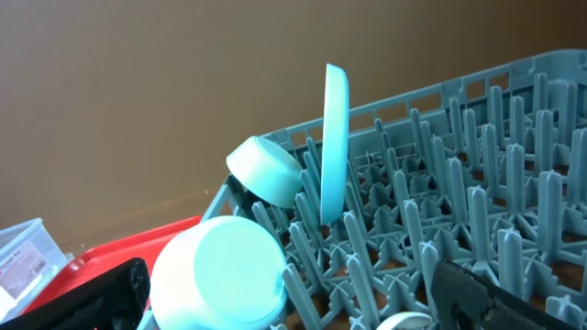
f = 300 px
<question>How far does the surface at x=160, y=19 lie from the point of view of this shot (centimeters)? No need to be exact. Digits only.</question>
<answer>53</answer>
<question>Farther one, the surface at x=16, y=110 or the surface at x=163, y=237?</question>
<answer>surface at x=16, y=110</answer>
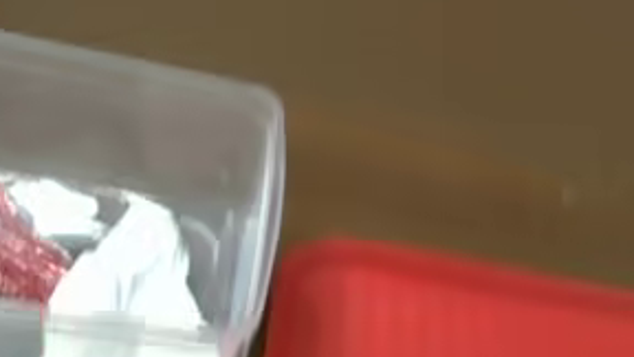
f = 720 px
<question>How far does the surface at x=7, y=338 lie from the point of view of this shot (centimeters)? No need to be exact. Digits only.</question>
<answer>29</answer>
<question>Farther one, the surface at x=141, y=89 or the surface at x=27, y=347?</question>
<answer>surface at x=141, y=89</answer>
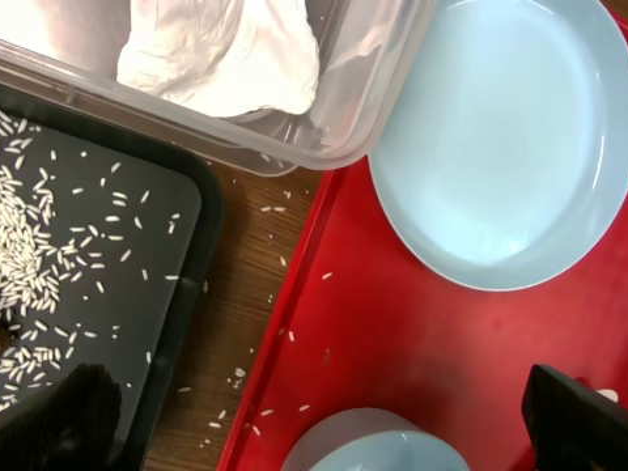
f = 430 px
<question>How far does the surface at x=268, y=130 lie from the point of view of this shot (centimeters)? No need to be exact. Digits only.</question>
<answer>22</answer>
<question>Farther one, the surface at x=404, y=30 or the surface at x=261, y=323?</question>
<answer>surface at x=261, y=323</answer>
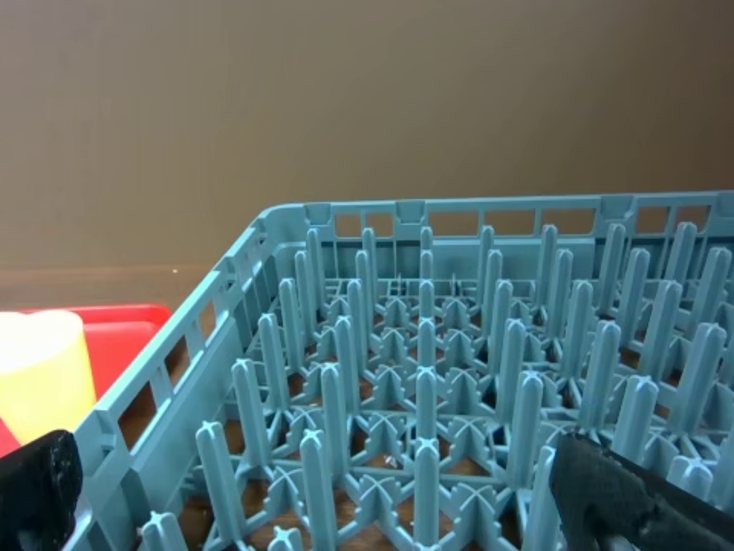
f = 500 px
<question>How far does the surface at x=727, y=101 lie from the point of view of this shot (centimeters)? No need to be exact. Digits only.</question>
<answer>55</answer>
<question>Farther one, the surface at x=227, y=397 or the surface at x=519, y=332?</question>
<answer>surface at x=227, y=397</answer>
